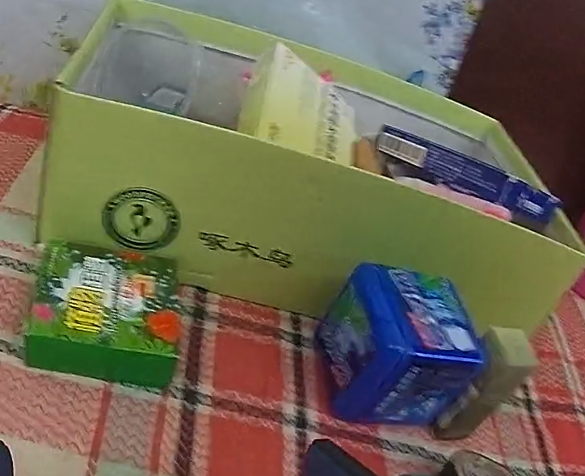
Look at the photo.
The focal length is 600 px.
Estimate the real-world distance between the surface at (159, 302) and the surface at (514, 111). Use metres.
Somewhere around 0.329 m.
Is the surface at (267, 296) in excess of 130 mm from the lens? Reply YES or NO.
YES
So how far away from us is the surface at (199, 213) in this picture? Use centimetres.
About 26.6 cm.
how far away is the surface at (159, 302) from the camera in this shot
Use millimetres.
About 246 mm.
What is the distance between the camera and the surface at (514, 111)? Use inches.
The surface at (514, 111) sits about 17.4 in away.
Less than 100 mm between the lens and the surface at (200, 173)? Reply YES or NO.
NO
